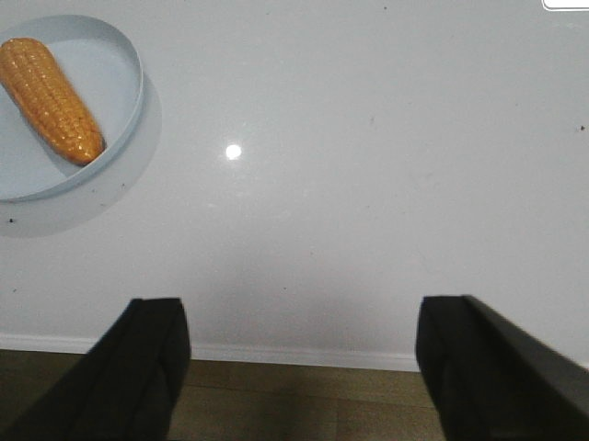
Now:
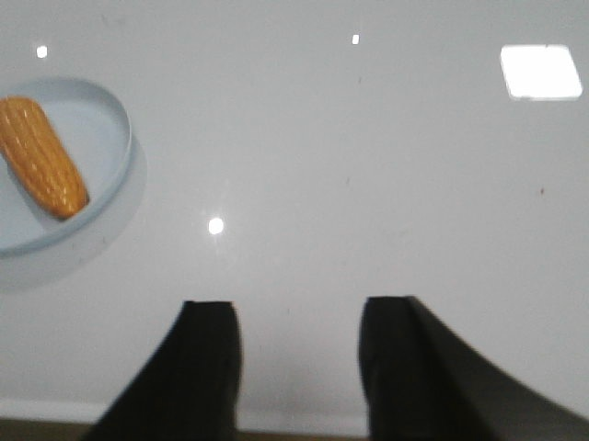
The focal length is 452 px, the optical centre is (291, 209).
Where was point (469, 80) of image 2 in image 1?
[504, 4]
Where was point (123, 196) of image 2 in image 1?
[139, 139]
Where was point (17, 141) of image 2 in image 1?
[28, 83]
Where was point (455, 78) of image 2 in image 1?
[488, 3]
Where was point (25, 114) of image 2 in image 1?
[32, 57]
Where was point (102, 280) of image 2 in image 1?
[124, 225]
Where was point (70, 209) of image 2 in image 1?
[86, 154]
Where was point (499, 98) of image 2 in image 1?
[536, 25]
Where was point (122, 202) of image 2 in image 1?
[139, 146]
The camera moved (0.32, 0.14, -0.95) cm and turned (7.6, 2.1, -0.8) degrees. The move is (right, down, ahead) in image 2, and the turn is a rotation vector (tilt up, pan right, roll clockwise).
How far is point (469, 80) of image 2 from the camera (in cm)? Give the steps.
Same point in image 1: (504, 4)
Lens distortion: small
With the camera's turn undone = (504, 4) rotated by (-7.6, -2.1, 0.8) degrees = (477, 78)
Parallax in x = 477 - 469 = 8 px, too small to triangulate
Depth ≈ 43.7 cm
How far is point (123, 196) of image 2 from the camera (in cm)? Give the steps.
Same point in image 1: (139, 139)
Lens distortion: small
With the camera's turn undone = (139, 139) rotated by (-7.6, -2.1, 0.8) degrees = (123, 197)
Parallax in y = 197 - 196 = 1 px, too small to triangulate
Depth ≈ 38.2 cm
